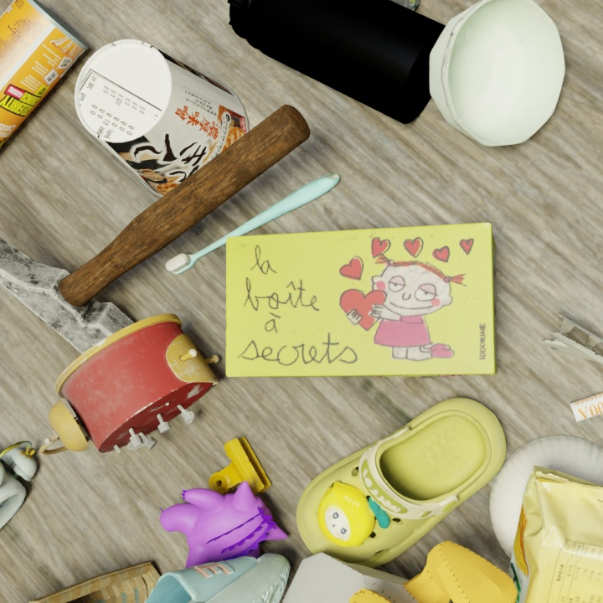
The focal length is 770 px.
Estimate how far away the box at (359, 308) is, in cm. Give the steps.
Edge pixels: (224, 302), (494, 298)
Physical span parallel to the image plane ≈ 22.4 cm
Span in the image = √((494 - 224)² + (302 - 298)²) = 270 px
Distance from the camera = focal length · physical span / span in the image = 770 · 22.4 / 270 = 63.9 cm
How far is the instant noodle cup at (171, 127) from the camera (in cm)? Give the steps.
Edge pixels: (94, 52), (211, 160)
Physical span parallel to the image plane ≈ 13.9 cm
Span in the image = √((211 - 94)² + (160 - 52)²) = 159 px
Distance from the camera = focal length · physical span / span in the image = 770 · 13.9 / 159 = 67.3 cm
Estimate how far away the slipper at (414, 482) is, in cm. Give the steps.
Edge pixels: (308, 550), (500, 421)
Physical span parallel to the image plane ≈ 18.4 cm
Span in the image = √((500 - 308)² + (550 - 421)²) = 231 px
Distance from the camera = focal length · physical span / span in the image = 770 · 18.4 / 231 = 61.3 cm
